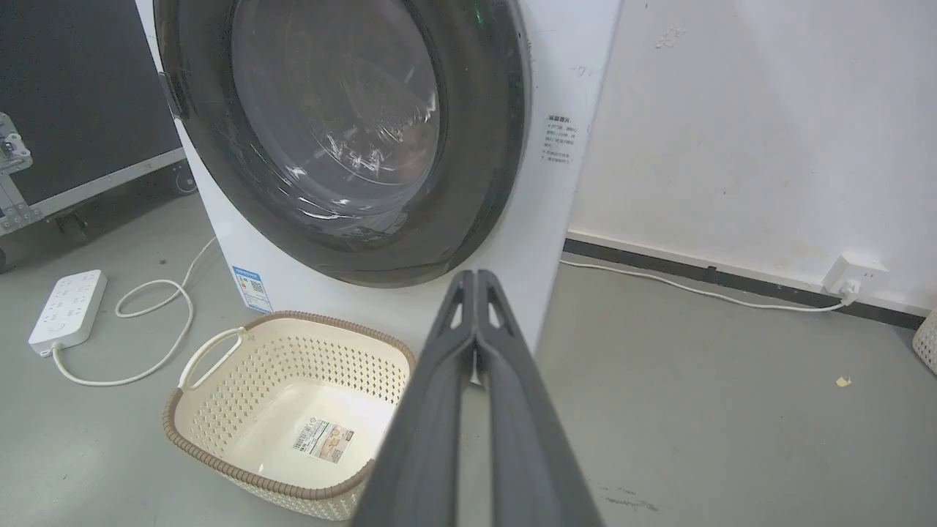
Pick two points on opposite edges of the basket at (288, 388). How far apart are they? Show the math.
Real size ≈ 25.5 cm
Endpoints: (247, 489), (318, 315)
Size in the image = sqrt((318 - 247)^2 + (489 - 315)^2) = 188 px
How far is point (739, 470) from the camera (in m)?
0.557
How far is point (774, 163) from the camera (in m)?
0.758
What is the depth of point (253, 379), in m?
0.581
